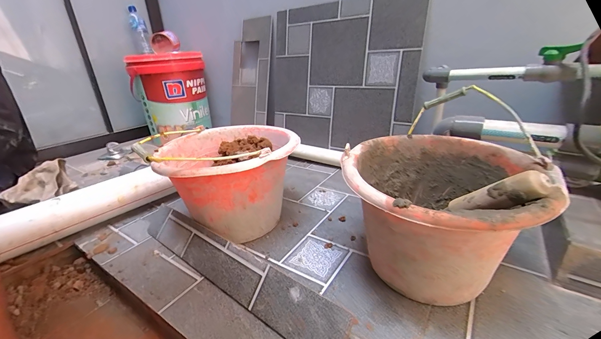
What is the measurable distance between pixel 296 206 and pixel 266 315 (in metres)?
0.315

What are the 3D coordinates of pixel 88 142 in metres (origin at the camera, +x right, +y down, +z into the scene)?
(-0.894, -0.114, 1.137)

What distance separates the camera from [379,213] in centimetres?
36.8

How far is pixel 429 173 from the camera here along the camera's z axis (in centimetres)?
54.0

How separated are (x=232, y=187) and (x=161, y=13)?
1275 millimetres

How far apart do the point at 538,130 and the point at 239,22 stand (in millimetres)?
1042

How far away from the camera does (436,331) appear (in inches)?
14.58

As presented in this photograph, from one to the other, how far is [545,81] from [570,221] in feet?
0.846

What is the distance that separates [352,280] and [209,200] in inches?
11.35

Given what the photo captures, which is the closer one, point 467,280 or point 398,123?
point 467,280

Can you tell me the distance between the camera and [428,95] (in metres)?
0.800

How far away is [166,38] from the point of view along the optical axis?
1.181 metres

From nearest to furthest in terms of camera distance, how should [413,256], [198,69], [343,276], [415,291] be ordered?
[413,256] → [415,291] → [343,276] → [198,69]

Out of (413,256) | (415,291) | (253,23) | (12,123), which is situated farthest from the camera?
(253,23)

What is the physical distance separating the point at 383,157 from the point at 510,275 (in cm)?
28.9

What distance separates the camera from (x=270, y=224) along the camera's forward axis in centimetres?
58.8

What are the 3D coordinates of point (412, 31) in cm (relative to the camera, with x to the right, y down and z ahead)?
(30.4, -37.4, 73.2)

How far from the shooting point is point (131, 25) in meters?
1.232

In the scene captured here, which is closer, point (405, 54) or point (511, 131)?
point (511, 131)

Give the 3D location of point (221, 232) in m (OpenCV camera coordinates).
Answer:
(-0.156, 0.126, 0.535)

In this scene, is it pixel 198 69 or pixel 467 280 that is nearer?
pixel 467 280

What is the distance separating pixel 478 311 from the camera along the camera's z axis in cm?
39.9

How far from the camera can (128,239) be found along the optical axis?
0.599m
